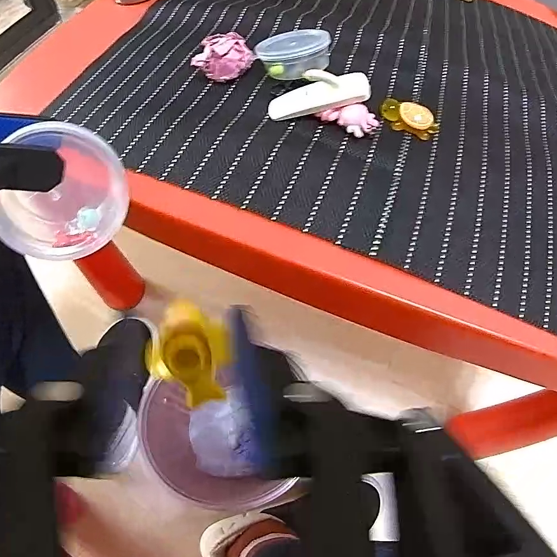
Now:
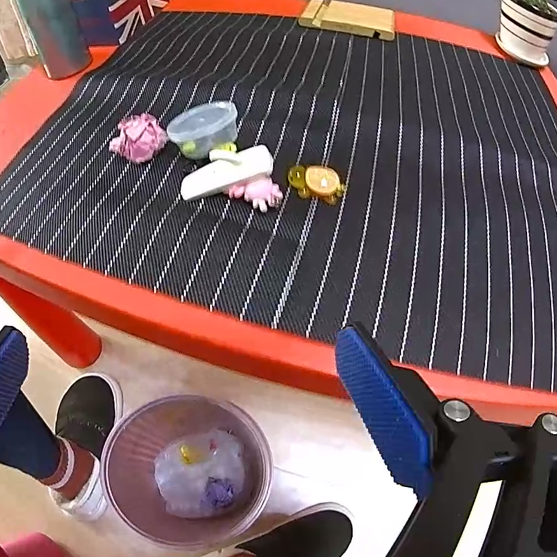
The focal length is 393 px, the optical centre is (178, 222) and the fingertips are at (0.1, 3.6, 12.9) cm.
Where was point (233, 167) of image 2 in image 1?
[330, 89]
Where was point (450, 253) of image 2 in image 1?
[537, 208]
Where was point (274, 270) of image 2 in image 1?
[370, 199]
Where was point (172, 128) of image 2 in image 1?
[261, 49]
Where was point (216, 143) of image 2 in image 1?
[307, 68]
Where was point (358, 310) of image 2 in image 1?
[455, 250]
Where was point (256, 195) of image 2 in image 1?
[351, 120]
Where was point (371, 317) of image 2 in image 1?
[467, 260]
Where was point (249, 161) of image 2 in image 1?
[347, 85]
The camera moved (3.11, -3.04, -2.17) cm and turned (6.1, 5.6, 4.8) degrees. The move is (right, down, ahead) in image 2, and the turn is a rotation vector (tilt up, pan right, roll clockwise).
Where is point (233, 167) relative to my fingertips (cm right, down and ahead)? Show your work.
In image 1: (330, 89)
Lens distortion: too large to triangulate
Depth: about 28.1 cm
Right of the camera = (x - centre x) * depth / focal length = (233 - 178) * 28.1 / 393 = 3.9 cm
Down from the camera = (y - centre y) * depth / focal length = (167 - 222) * 28.1 / 393 = -3.9 cm
Offset = (right, down, depth) - fingertips = (3.9, -3.9, 28.1) - (0.1, 3.6, 12.9) = (3.8, -7.5, 15.2) cm
Would closing now pinch that exact spot? no
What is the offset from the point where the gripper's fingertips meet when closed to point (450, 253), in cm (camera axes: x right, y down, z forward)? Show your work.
In image 1: (537, 208)
Lens distortion: too large to triangulate
Depth: about 22.3 cm
Right of the camera: about 18.8 cm
Down from the camera: about 2.1 cm
Offset = (right, down, depth) - fingertips = (18.8, 2.1, 22.3) - (0.1, 3.6, 12.9) = (18.7, -1.5, 9.4) cm
Would closing now pinch that exact spot? no
